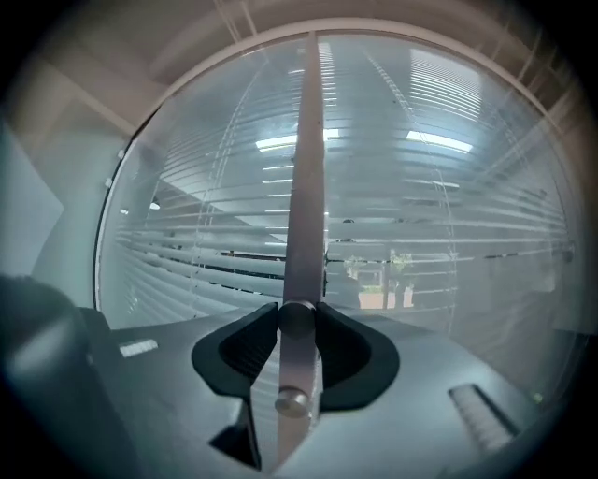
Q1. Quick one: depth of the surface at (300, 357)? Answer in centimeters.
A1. Maybe 10.5 centimeters.

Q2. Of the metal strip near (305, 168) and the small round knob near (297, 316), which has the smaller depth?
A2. The small round knob is closest.

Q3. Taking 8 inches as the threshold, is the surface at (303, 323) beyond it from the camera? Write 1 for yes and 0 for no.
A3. 0

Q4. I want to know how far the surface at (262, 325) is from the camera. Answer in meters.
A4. Somewhere near 0.082 meters.

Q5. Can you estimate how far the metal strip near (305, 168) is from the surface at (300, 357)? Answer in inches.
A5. Estimated: 7.6 inches.

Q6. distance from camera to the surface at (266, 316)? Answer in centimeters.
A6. It's about 8.9 centimeters away.

